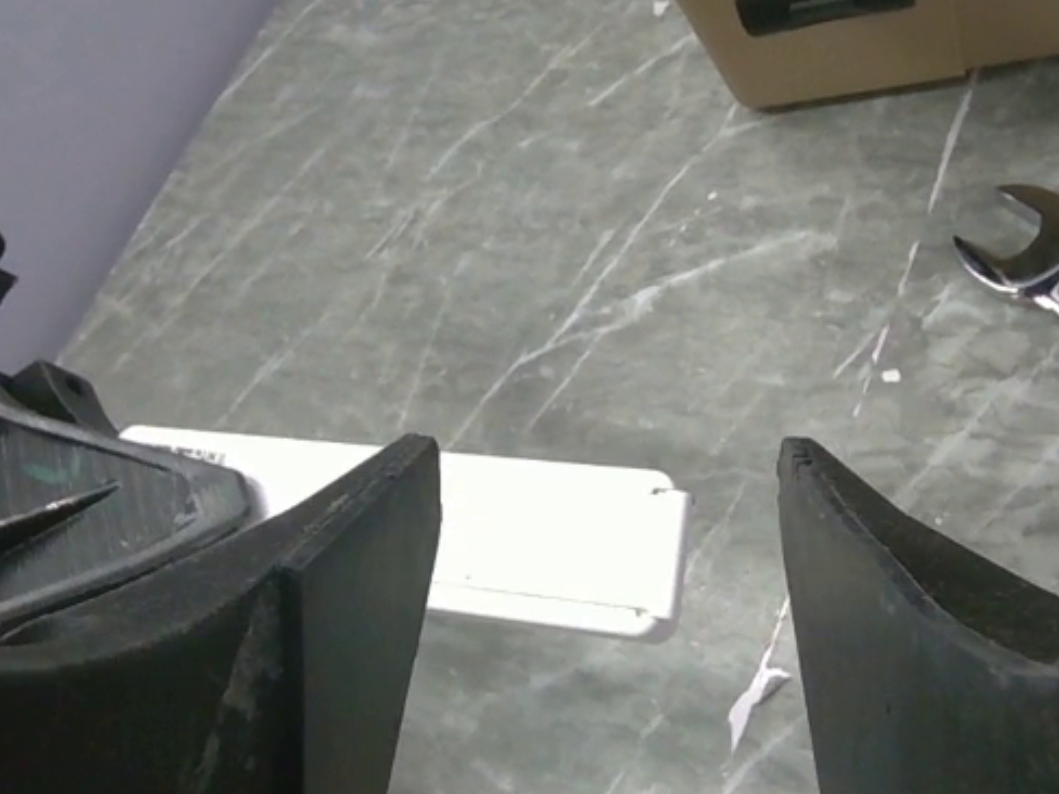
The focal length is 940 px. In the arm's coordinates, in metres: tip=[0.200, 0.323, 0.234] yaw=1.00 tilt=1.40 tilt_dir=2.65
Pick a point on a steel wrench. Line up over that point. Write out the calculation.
Steel wrench: at (1047, 276)
Where the gripper would land: (894, 678)
Offset right in the picture ≈ 0.077 m
Offset up in the picture ≈ 0.140 m
Picture right, in the arm's axes = (cos(yaw), sin(yaw)) = (cos(1.00), sin(1.00)) = (0.540, 0.841)
Picture up, in the arm's axes = (-sin(yaw), cos(yaw)) = (-0.841, 0.540)
Move = offset right × picture right + offset up × picture up = 0.077 × (0.540, 0.841) + 0.140 × (-0.841, 0.540) = (-0.076, 0.140) m
Target = tip + move = (0.200, 0.323) + (-0.076, 0.140) = (0.124, 0.463) m
Length of the move = √((-0.076)² + 0.140²) = 0.159 m
Lined up before moving (within 0.02 m)? 0.159 ≥ 0.02, so no
